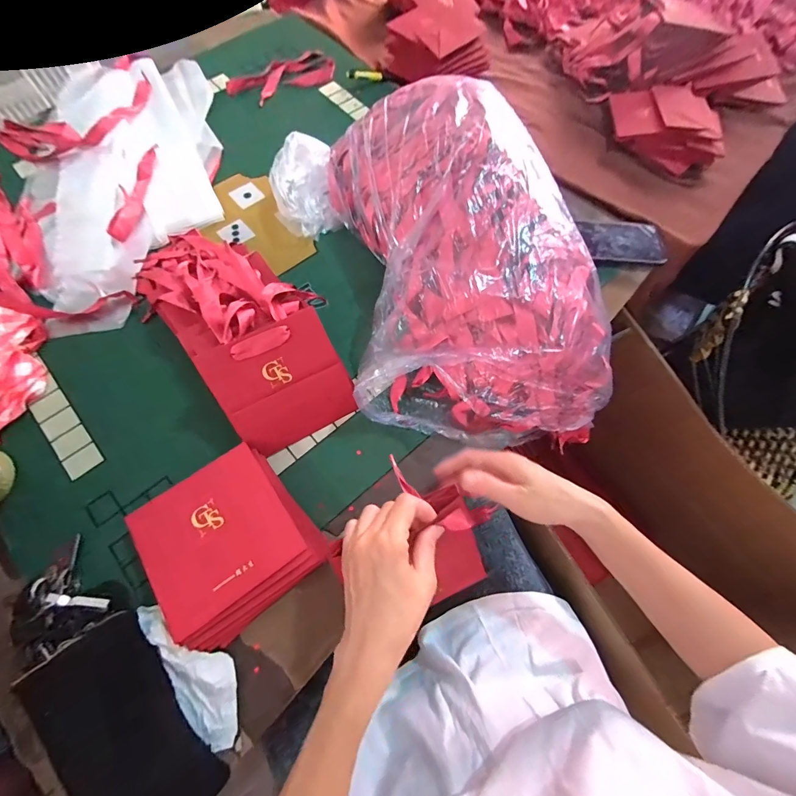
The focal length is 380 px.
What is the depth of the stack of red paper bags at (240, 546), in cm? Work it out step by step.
Edge pixels: (170, 634), (322, 533)
Actual span: about 19.4 cm
Apparent span = sqrt((322 - 170)^2 + (634 - 533)^2) = 182 px
Depth = focal length * actual span / apparent span = 380 * 19.4 / 182 = 40.5 cm
